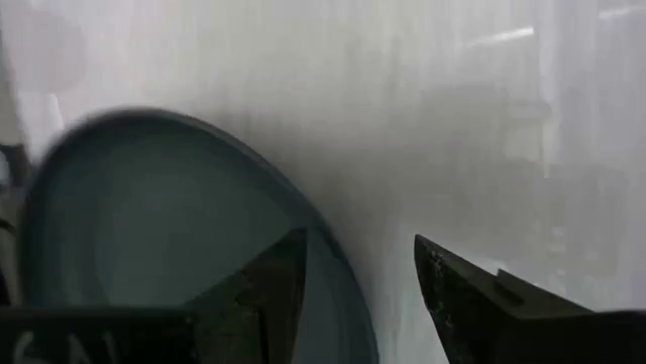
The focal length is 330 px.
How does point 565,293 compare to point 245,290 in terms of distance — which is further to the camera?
point 565,293

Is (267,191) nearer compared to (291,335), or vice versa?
(291,335)

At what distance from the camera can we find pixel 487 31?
106 mm

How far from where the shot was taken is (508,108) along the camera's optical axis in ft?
0.350

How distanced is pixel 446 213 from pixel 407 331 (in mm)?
51

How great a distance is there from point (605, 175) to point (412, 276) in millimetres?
70

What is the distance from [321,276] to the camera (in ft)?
0.430

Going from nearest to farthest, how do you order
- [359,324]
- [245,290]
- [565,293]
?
[245,290], [565,293], [359,324]

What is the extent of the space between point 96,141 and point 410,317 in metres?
0.155

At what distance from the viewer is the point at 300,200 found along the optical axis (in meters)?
0.129

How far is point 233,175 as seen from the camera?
0.448ft

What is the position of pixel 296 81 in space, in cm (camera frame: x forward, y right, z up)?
(13.3, -1.1, 4.2)

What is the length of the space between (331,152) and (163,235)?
8.9cm

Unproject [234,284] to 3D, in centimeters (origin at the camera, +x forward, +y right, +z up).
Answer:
(6.8, -1.9, -2.1)

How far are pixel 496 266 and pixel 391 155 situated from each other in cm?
5.4

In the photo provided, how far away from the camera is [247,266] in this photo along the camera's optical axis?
0.077 meters

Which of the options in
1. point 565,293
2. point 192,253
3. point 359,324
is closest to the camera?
point 565,293

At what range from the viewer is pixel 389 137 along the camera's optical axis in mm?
122

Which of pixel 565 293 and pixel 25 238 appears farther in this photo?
pixel 25 238

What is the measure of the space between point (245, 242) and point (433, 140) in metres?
0.086

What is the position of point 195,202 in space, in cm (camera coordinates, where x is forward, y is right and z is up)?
(14.4, -5.7, -0.8)

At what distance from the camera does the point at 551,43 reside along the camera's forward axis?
10.0cm

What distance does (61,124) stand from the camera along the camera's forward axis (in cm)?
19.4
